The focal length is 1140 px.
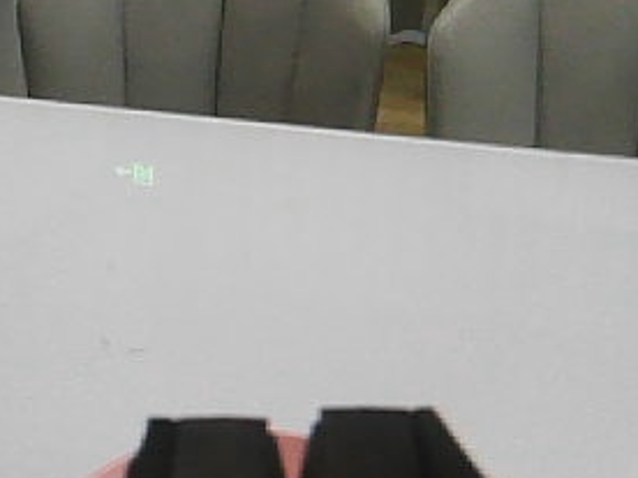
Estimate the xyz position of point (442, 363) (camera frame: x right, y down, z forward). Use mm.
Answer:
(65, 66, 610)

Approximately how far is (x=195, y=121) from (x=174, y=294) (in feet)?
1.08

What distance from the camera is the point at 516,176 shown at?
34.15 inches

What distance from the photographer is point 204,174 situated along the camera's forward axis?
33.89 inches

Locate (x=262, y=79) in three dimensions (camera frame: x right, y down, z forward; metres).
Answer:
(-0.072, -0.202, 1.432)

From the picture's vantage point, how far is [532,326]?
0.65 metres

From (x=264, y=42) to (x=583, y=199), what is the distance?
2.241 feet

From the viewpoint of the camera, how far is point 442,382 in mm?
593

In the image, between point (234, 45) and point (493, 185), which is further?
point (234, 45)

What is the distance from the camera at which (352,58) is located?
1310mm

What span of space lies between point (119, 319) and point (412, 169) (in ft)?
1.03

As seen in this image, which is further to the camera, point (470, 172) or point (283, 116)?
point (283, 116)

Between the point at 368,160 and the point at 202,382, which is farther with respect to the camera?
the point at 368,160

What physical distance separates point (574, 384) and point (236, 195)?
0.32 m

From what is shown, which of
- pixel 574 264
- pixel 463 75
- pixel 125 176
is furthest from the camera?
pixel 463 75

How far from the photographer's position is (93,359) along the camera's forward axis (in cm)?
60.6

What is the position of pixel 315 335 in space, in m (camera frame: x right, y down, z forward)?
(-0.002, 0.054, 0.635)

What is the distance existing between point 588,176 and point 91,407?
459 mm

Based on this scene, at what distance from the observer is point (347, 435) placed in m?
0.11

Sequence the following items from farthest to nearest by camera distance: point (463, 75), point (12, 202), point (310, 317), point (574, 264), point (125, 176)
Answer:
point (463, 75), point (125, 176), point (12, 202), point (574, 264), point (310, 317)

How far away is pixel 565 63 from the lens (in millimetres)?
1298

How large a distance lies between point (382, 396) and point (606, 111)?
0.82 metres

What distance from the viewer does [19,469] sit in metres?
0.51
